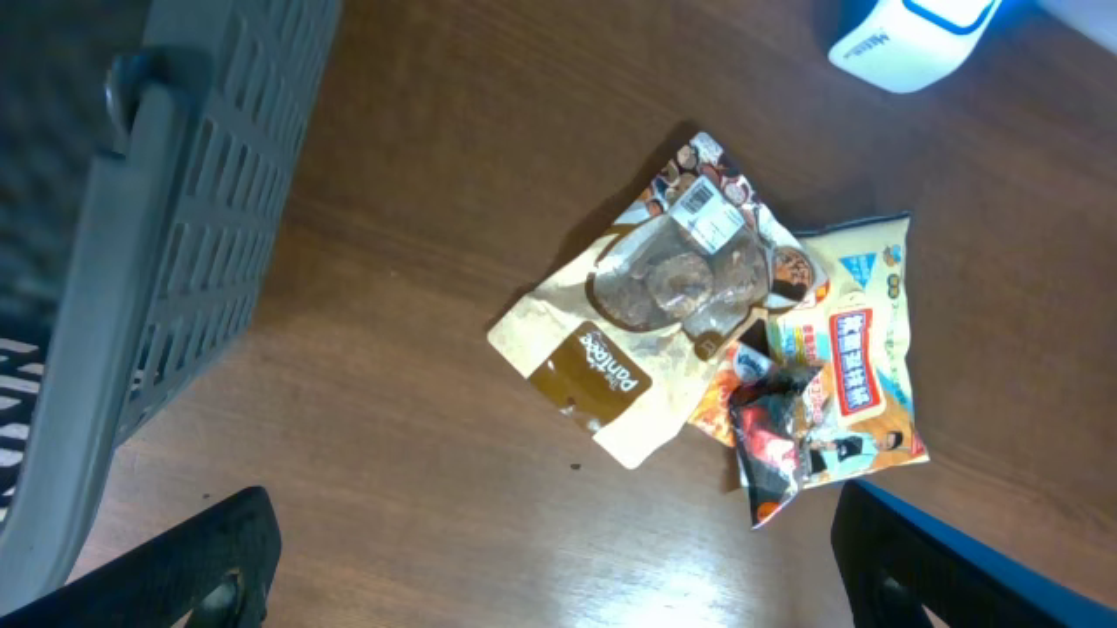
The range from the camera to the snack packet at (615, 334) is 42 cm.
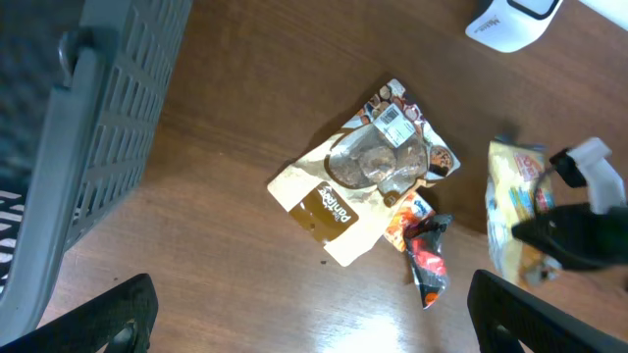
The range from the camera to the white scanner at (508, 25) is 42 cm.
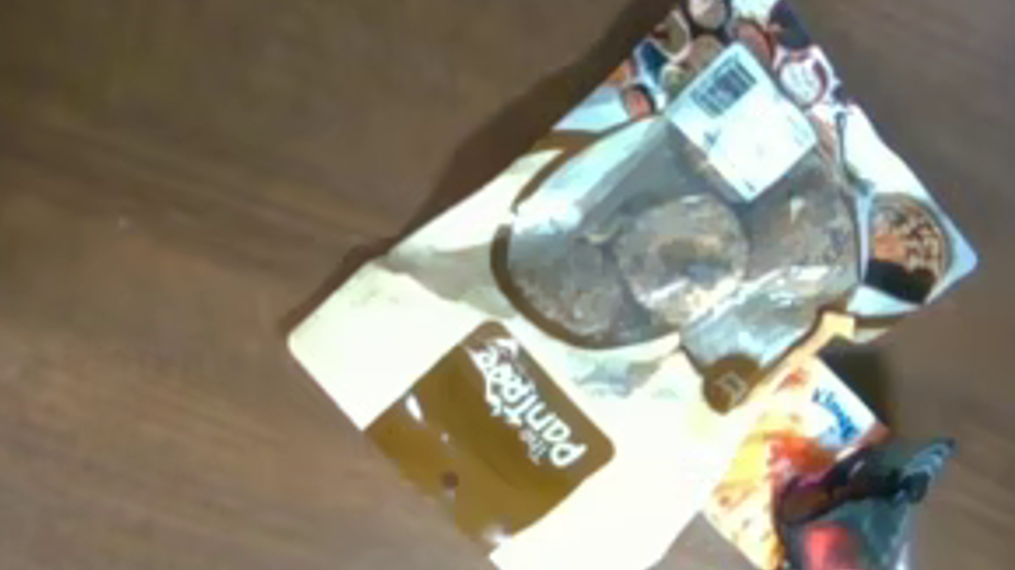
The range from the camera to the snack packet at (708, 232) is 43 cm.
